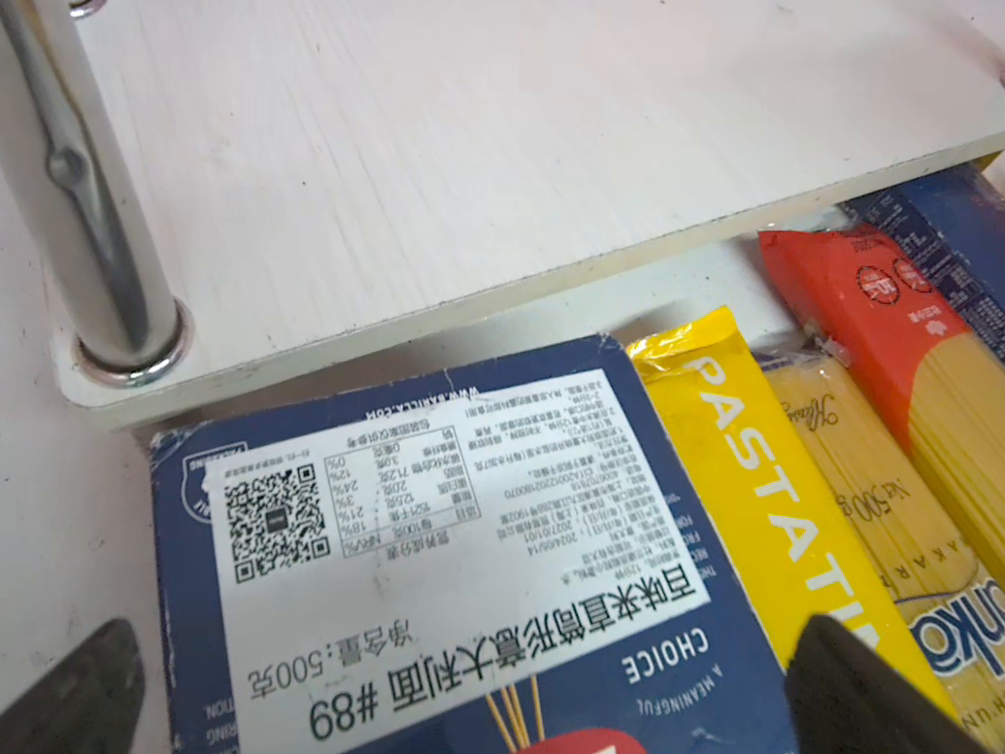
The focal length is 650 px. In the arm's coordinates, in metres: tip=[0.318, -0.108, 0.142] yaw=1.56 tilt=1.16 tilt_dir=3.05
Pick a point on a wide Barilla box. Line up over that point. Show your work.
Wide Barilla box: at (430, 627)
Where the gripper would land: (411, 723)
Error right in the image ≈ 0.003 m
Error up in the image ≈ 0.018 m
Image right, in the arm's axes = (cos(yaw), sin(yaw)) = (cos(1.56), sin(1.56)) = (0.011, 1.000)
Image up, in the arm's axes = (-sin(yaw), cos(yaw)) = (-1.000, 0.011)
Move = error right × image right + error up × image up = 0.003 × (0.011, 1.000) + 0.018 × (-1.000, 0.011) = (-0.018, 0.003) m
New position = tip + move = (0.318, -0.108) + (-0.018, 0.003) = (0.300, -0.105) m
Distance to move = √((-0.018)² + 0.003²) = 0.018 m
Lined up before moving (within 0.02 m)? 0.018 < 0.02, so yes
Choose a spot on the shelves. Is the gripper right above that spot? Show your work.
Shelves: at (482, 122)
Where the gripper would land: (411, 723)
Error right in the image ≈ 0.020 m
Error up in the image ≈ 0.199 m
Image right, in the arm's axes = (cos(yaw), sin(yaw)) = (cos(1.56), sin(1.56)) = (0.011, 1.000)
Image up, in the arm's axes = (-sin(yaw), cos(yaw)) = (-1.000, 0.011)
Move = error right × image right + error up × image up = 0.020 × (0.011, 1.000) + 0.199 × (-1.000, 0.011) = (-0.199, 0.022) m
New position = tip + move = (0.318, -0.108) + (-0.199, 0.022) = (0.119, -0.086) m
Distance to move = √((-0.199)² + 0.022²) = 0.200 m
Lined up (within 0.02 m)? 0.200 ≥ 0.02, so no
